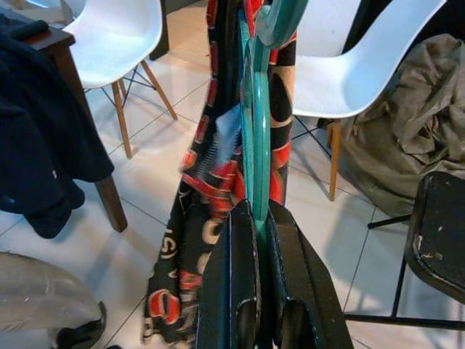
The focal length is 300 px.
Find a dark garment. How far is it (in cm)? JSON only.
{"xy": [57, 121], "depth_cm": 56.8}
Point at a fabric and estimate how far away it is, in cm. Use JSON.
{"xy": [409, 136], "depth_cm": 95.3}
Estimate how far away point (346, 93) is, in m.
0.988
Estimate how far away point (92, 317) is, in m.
0.524
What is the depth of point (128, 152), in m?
1.229
